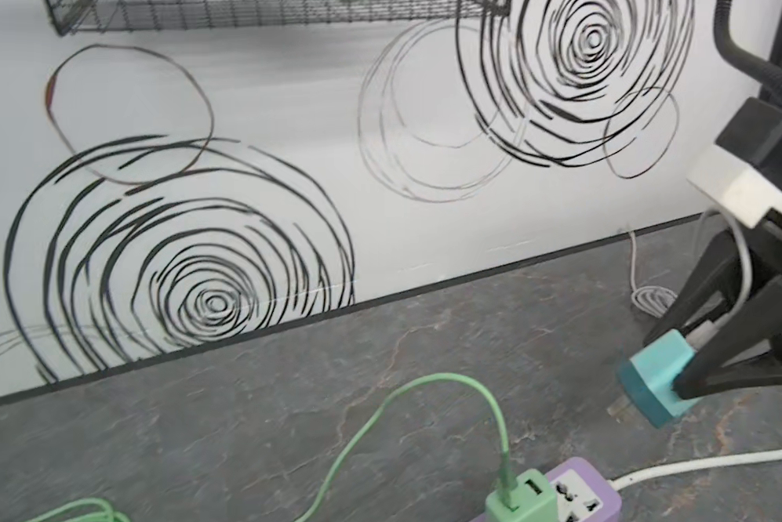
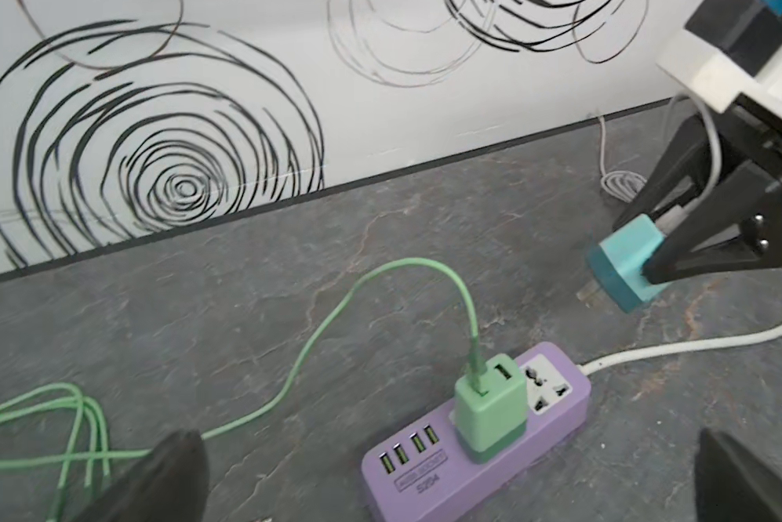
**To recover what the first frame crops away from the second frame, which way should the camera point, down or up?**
down

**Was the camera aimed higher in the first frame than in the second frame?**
yes

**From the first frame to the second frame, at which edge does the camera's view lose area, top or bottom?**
top

